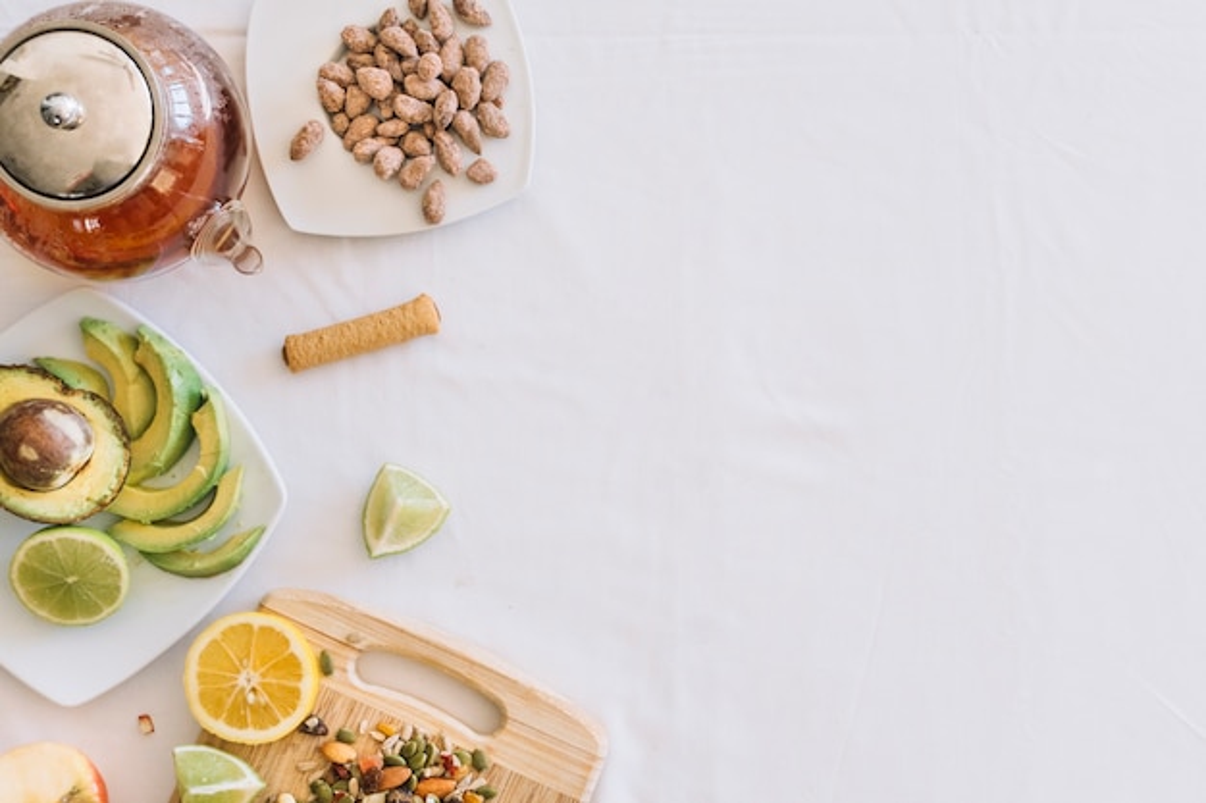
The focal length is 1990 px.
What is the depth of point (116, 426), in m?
0.90
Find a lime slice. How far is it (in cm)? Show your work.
Position in the image: (70, 574)
Edge pixels: (8, 569), (128, 580)
Size in pixels = sqrt((128 - 8)^2 + (580 - 569)^2) = 121 px
Physical size: about 5.5 cm
Depth = focal length * physical size / size in pixels = 1990 * 5.5 / 121 = 90.5 cm
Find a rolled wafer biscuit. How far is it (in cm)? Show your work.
Position in the image: (363, 334)
Edge pixels: (284, 357), (438, 310)
Size in pixels = sqrt((438 - 284)^2 + (357 - 310)^2) = 161 px
Physical size: about 7.6 cm
Depth = focal length * physical size / size in pixels = 1990 * 7.6 / 161 = 93.9 cm
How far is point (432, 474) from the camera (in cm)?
95.2
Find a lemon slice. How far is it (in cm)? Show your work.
Position in the image: (251, 678)
Edge pixels: (185, 686), (318, 671)
Size in pixels = sqrt((318 - 185)^2 + (686 - 671)^2) = 134 px
Physical size: about 6.2 cm
Depth = focal length * physical size / size in pixels = 1990 * 6.2 / 134 = 92.1 cm
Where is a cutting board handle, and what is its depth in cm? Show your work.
Position in the image: (465, 663)
Edge pixels: (268, 594), (600, 755)
Size in pixels = sqrt((600 - 268)^2 + (755 - 594)^2) = 369 px
Physical size: about 17.4 cm
Depth = focal length * physical size / size in pixels = 1990 * 17.4 / 369 = 93.8 cm
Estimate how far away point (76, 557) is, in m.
0.91
